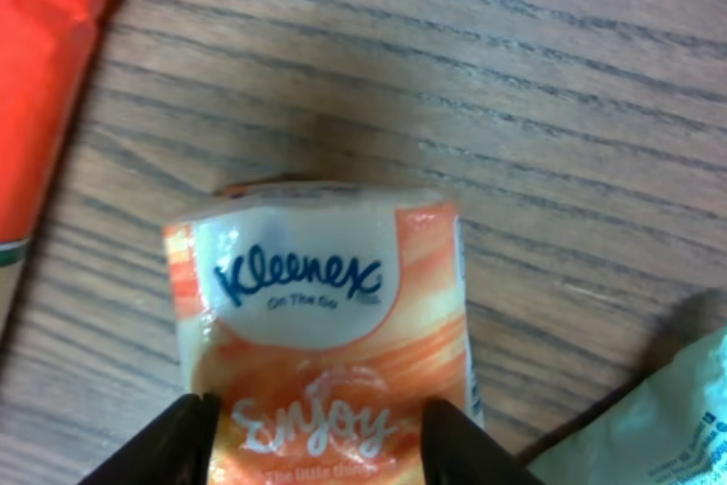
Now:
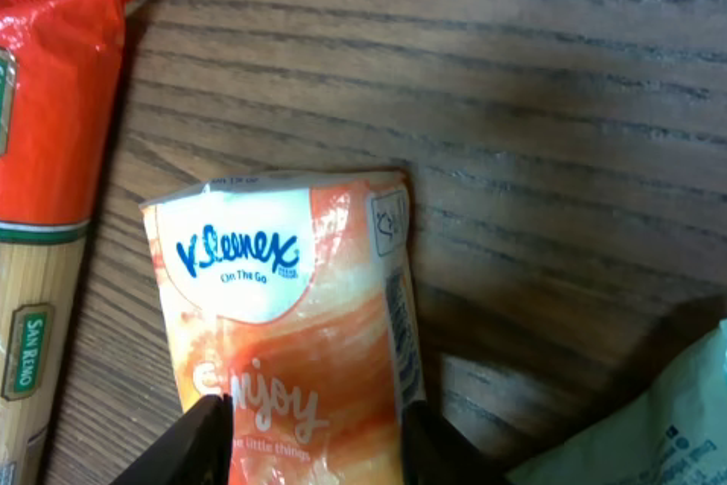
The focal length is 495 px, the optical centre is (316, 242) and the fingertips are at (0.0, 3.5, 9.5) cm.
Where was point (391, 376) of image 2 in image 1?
[464, 391]
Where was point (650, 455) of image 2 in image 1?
[683, 438]
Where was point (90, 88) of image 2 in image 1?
[63, 68]
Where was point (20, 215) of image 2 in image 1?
out of view
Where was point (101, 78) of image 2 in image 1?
[73, 55]
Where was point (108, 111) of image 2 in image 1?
[73, 97]
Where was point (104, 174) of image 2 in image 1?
[56, 175]
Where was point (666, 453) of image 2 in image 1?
[709, 437]
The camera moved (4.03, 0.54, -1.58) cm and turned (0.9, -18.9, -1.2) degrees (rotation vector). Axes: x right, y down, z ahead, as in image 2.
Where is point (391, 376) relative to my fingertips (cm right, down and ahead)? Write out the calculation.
Same point in image 1: (464, 391)
Lens distortion: small
Corrected for the turn = (464, 391) rotated by (-0.9, 18.9, 1.2) degrees = (667, 432)
Parallax in x = 667 - 391 = 276 px
Pixels from centre = 667 - 316 = 351 px
Depth = (focal length · move right - pixels from centre · move ahead) / parallax = (495 · 4.03 - 351 · (-1.58)) / 276 = (1994.85 - (-554.58)) / 276 = 2549.43 / 276 = 9.2 cm
Right of the camera = (x - centre x) · depth / focal length = (391 - 316) · 9.2 / 495 = 1.4 cm
Down from the camera = (y - centre y) · depth / focal length = (376 - 242) · 9.2 / 495 = 2.5 cm
Offset = (right, down, depth) - fingertips = (1.4, 2.5, 9.2) - (0.0, 3.5, 9.5) = (1.4, -1.0, -0.3) cm
Between the fingers? maybe
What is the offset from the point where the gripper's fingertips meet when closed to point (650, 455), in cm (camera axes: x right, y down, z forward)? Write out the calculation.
Same point in image 1: (683, 438)
Lens distortion: small
Corrected for the turn = (683, 438) rotated by (-0.9, 18.9, 1.2) degrees = (1033, 544)
Parallax in x = 1033 - 650 = 383 px
Pixels from centre = 1033 - 316 = 717 px
Depth = (focal length · move right - pixels from centre · move ahead) / parallax = (495 · 4.03 - 717 · (-1.58)) / 383 = (1994.85 - (-1132.86)) / 383 = 3127.71 / 383 = 8.2 cm
Right of the camera = (x - centre x) · depth / focal length = (650 - 316) · 8.2 / 495 = 5.5 cm
Down from the camera = (y - centre y) · depth / focal length = (455 - 242) · 8.2 / 495 = 3.5 cm
Offset = (right, down, depth) - fingertips = (5.5, 3.5, 8.2) - (0.0, 3.5, 9.5) = (5.5, 0.0, -1.3) cm
Between the fingers? no
